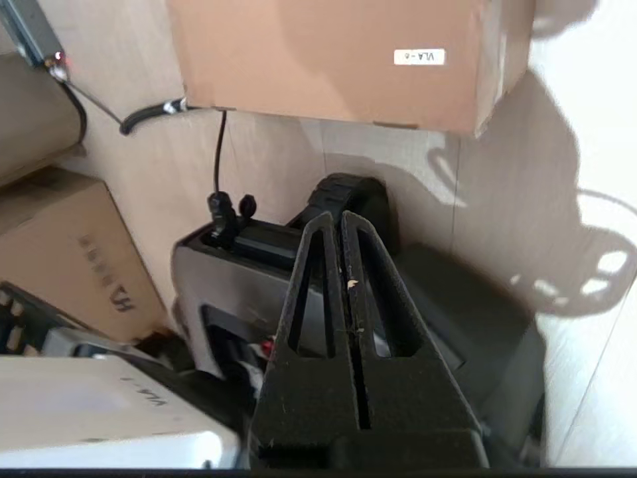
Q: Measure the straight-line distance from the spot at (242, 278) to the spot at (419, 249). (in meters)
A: about 0.261 meters
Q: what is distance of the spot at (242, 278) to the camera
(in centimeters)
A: about 46.1 centimeters
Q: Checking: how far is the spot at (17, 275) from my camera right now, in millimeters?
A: about 1035 millimeters
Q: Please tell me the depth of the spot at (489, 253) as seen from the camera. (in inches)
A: about 22.0 inches
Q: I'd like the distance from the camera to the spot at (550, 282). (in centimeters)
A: about 53.2 centimeters
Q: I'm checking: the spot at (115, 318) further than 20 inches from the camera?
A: yes
